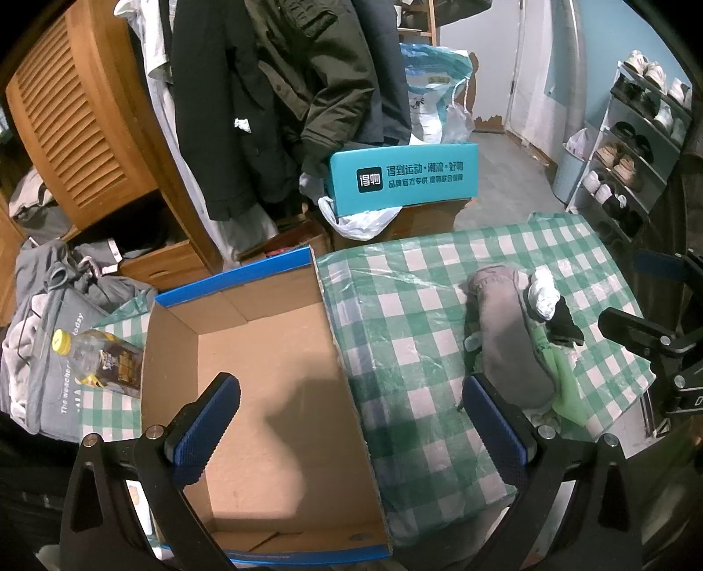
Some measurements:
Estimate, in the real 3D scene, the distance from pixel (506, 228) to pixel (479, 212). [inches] 26.6 in
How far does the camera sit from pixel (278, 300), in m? 0.352 m
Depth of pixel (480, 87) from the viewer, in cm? 116.5 cm
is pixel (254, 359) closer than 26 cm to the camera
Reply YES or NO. NO
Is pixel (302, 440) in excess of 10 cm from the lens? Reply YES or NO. YES
